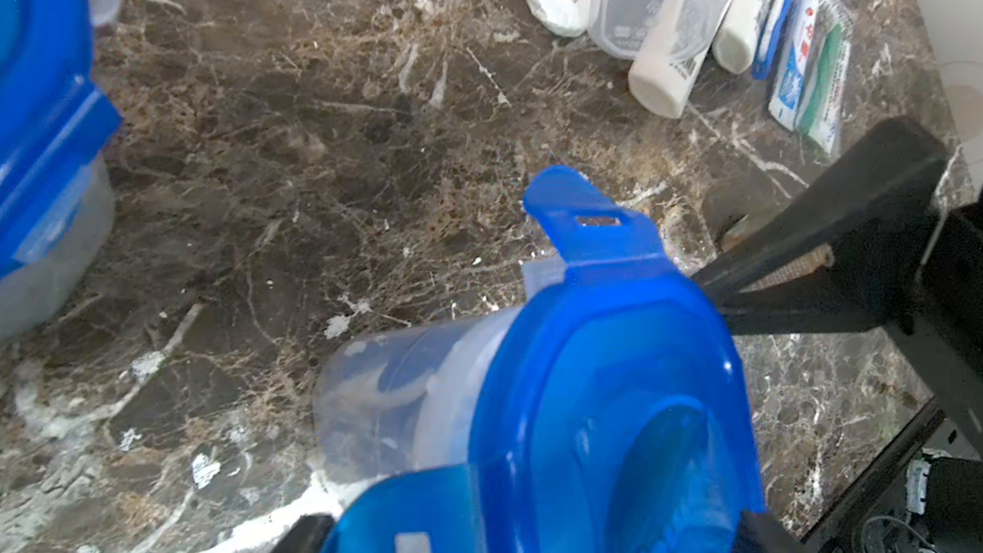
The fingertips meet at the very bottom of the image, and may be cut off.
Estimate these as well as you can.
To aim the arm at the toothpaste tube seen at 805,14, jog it 0.198 metres right and 0.028 metres up.
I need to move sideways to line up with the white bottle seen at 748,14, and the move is 0.136 metres right.
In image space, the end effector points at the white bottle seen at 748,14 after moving up.
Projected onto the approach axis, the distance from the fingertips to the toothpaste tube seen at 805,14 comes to 0.373 metres.
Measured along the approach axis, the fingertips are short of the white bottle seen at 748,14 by 0.316 metres.
